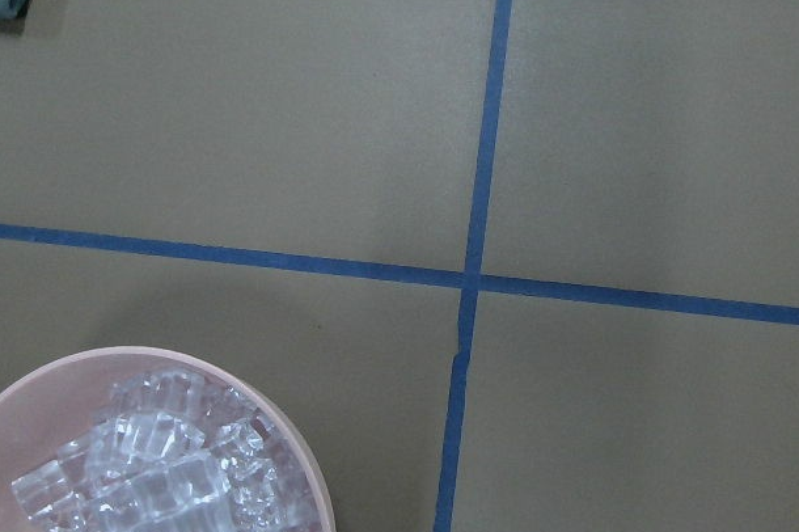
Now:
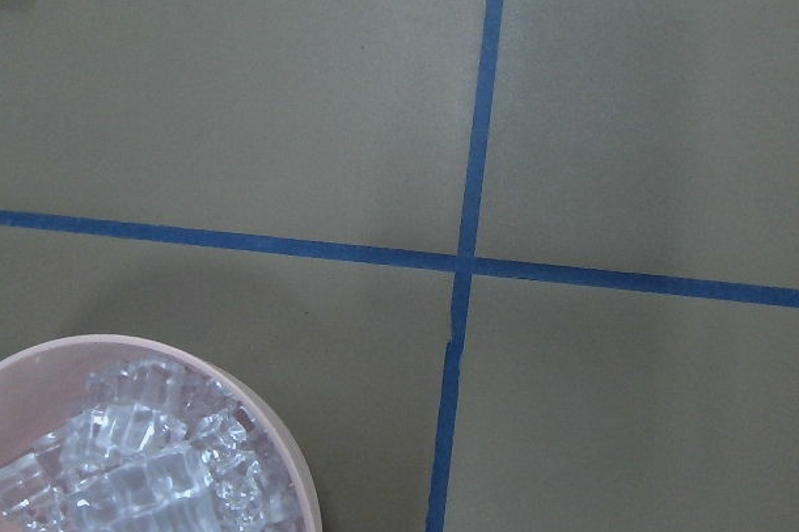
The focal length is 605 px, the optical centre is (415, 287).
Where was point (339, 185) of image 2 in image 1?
[351, 205]
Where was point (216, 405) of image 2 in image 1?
[234, 414]
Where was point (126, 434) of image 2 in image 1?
[149, 441]
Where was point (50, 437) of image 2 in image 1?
[72, 445]
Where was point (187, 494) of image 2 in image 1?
[207, 500]
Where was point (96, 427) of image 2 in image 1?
[120, 435]
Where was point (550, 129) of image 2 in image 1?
[552, 153]
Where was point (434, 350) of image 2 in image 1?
[441, 363]
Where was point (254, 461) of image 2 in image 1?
[271, 469]
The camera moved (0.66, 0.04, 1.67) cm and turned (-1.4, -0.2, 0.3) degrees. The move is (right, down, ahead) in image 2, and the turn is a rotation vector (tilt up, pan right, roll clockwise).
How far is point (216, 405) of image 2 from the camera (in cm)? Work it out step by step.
In image 1: (234, 414)
Lens distortion: small
Corrected for the turn = (234, 414) rotated by (1.4, 0.2, -0.3) degrees = (238, 399)
Shift in x = 238 − 216 = 22 px
Pixels from centre = 238 − 415 = -177 px
Depth = (focal length × move right − pixels from centre × move ahead) / shift = (605 × 0.66 − (-177) × 1.67) / 22 = (399.3 − (-295.59)) / 22 = 694.89 / 22 = 31.6 cm
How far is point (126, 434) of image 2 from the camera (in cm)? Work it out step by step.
In image 1: (149, 441)
Lens distortion: small
Corrected for the turn = (149, 441) rotated by (1.4, 0.2, -0.3) degrees = (154, 427)
Shift in x = 154 − 126 = 28 px
Pixels from centre = 154 − 415 = -261 px
Depth = (focal length × move right − pixels from centre × move ahead) / shift = (605 × 0.66 − (-261) × 1.67) / 28 = (399.3 − (-435.87)) / 28 = 835.17 / 28 = 29.8 cm
